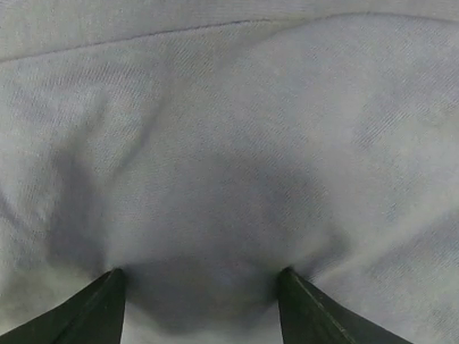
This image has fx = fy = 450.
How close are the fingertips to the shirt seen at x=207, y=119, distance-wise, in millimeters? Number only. 55
